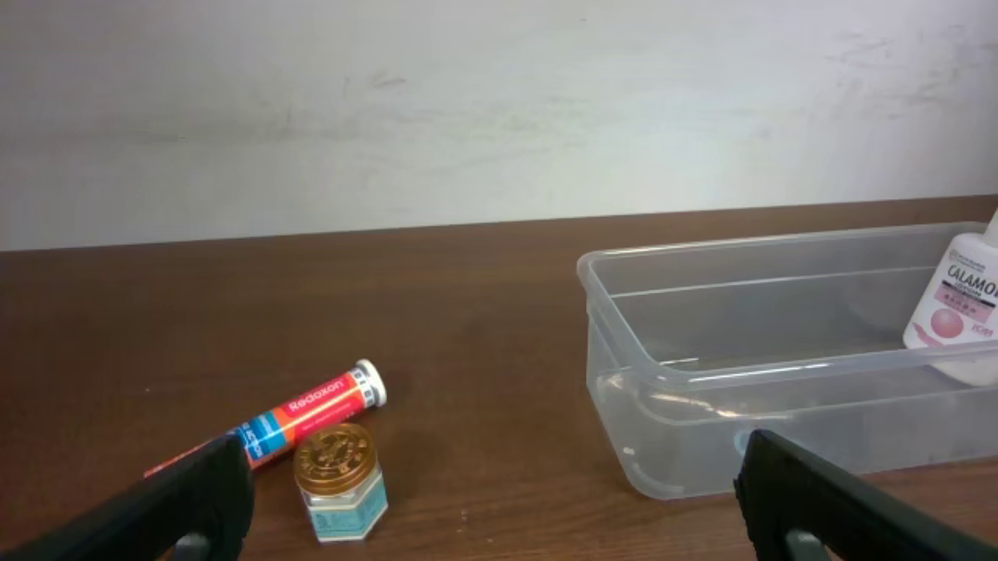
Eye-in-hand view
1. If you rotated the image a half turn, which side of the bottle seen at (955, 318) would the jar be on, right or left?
Right
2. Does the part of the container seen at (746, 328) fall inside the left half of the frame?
No
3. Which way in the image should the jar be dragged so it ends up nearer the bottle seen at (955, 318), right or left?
Right
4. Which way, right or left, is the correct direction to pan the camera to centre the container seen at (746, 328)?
Right
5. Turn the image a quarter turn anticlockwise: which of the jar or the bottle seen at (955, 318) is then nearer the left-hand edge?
The bottle
